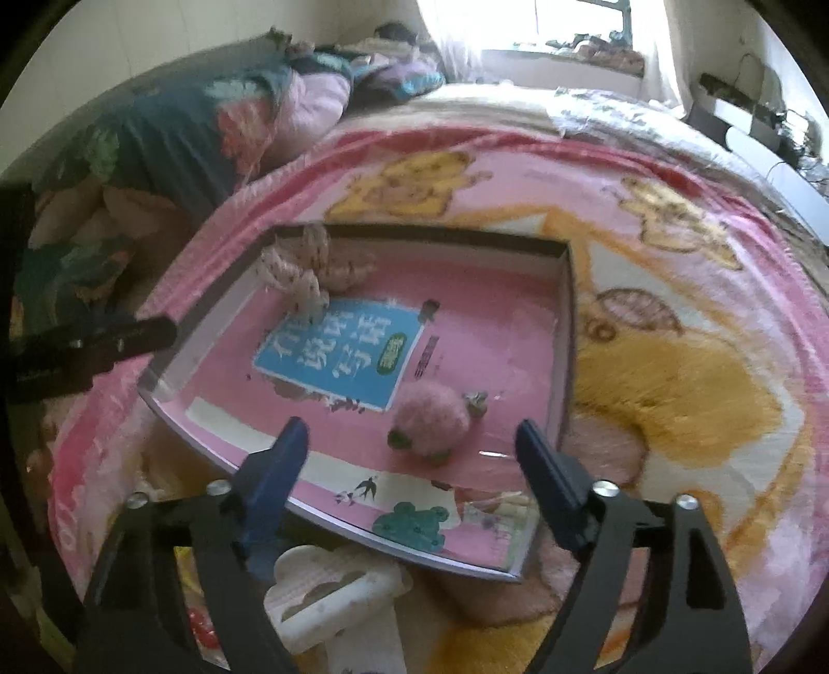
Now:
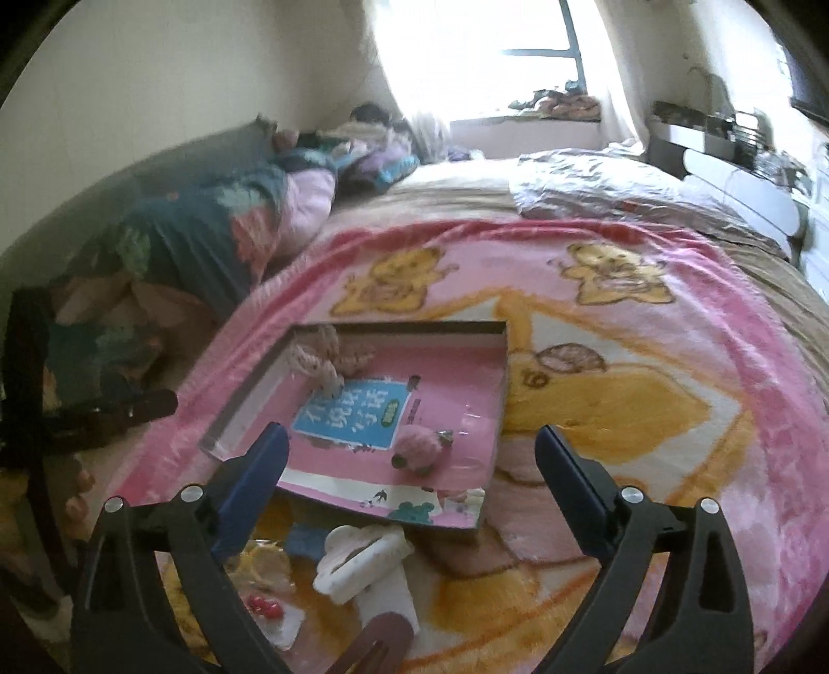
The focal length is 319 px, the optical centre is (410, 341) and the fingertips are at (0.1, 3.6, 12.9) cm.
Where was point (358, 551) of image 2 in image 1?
[325, 588]
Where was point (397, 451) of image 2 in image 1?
[400, 424]
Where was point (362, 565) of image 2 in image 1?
[331, 616]
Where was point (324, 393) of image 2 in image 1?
[299, 316]
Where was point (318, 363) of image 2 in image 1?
[297, 273]
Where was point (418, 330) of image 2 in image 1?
[440, 238]
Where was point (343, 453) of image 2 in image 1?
[317, 410]
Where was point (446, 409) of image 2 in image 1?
[476, 356]
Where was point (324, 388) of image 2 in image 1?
[300, 308]
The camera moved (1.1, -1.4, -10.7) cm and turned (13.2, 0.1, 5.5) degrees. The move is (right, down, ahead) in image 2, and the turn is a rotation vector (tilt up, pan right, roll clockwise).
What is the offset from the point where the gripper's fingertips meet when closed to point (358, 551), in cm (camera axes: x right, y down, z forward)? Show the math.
Same point in image 1: (325, 588)
Lens distortion: too large to triangulate
Depth: about 18.3 cm
Right of the camera: about -3.6 cm
Down from the camera: about 14.5 cm
From the fingertips = (right, down, depth) - fingertips = (-3.6, 14.5, 18.3) - (0.1, 3.6, 12.9) = (-3.7, 10.9, 5.4) cm
If I closed now, would that point be between the fingertips? no
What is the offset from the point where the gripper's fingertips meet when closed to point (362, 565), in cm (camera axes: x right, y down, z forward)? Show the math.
Same point in image 1: (331, 616)
Lens distortion: too large to triangulate
Depth: about 16.9 cm
Right of the camera: about -3.1 cm
Down from the camera: about 14.7 cm
From the fingertips = (right, down, depth) - fingertips = (-3.1, 14.7, 16.9) - (0.1, 3.6, 12.9) = (-3.2, 11.1, 4.0) cm
If I closed now, would that point be between the fingertips? no
